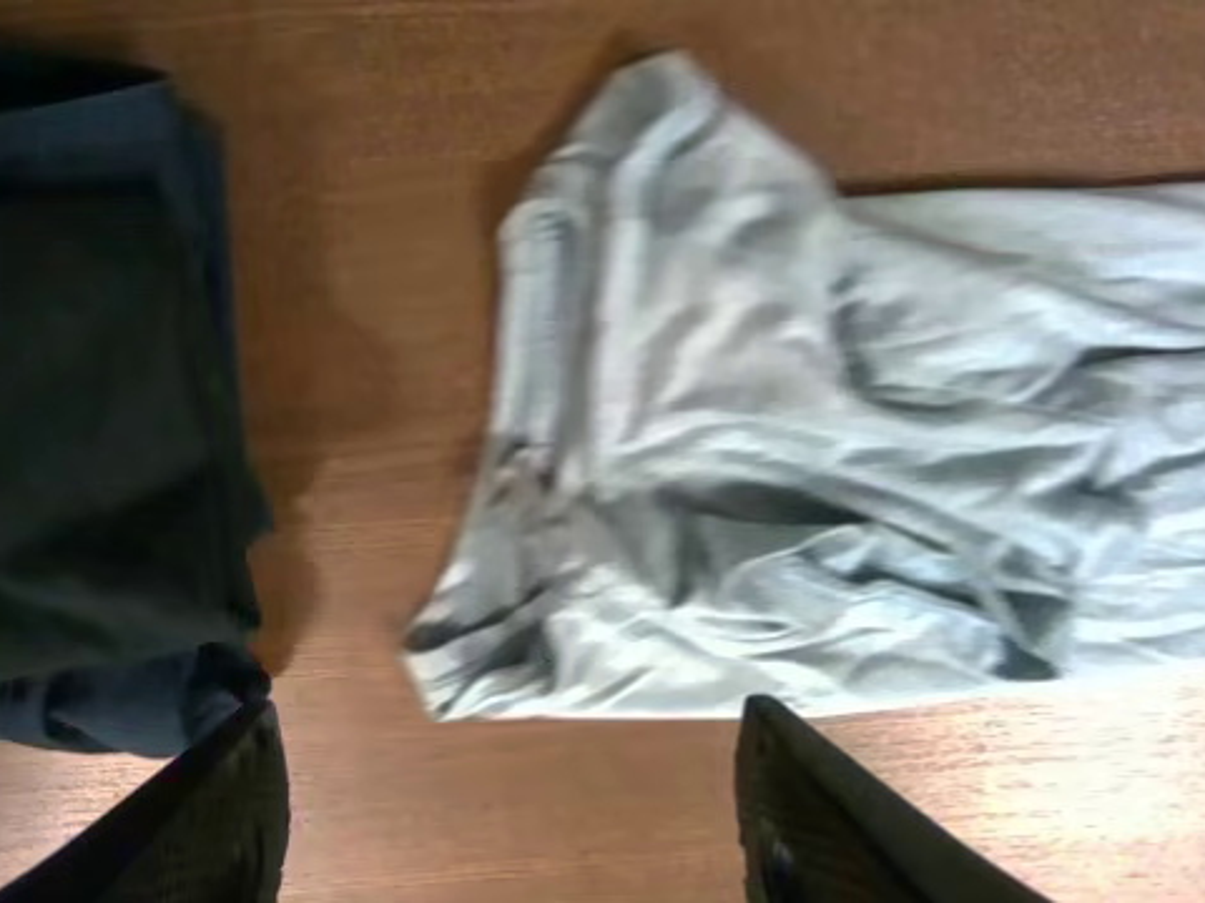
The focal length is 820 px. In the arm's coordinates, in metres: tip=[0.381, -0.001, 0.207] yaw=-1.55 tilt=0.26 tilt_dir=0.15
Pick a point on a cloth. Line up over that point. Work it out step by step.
Cloth: pixel (902, 462)
Where the gripper would land: (536, 434)
Offset right in the image: about 0.133 m
Offset up in the image: about -0.008 m
Image right, in the arm's axes = (cos(yaw), sin(yaw)) = (cos(-1.55), sin(-1.55)) = (0.021, -1.000)
Image up, in the arm's axes = (-sin(yaw), cos(yaw)) = (1.000, 0.021)
Move = offset right * image right + offset up * image up = 0.133 * (0.021, -1.000) + (-0.008) * (1.000, 0.021) = (-0.005, -0.133) m
Goal = tip + move = (0.381, -0.001) + (-0.005, -0.133) = (0.376, -0.134) m
Distance to move = sqrt((-0.005)^2 + (-0.133)^2) = 0.133 m
Lined up already (within 0.02 m)? 0.133 >= 0.02, so no
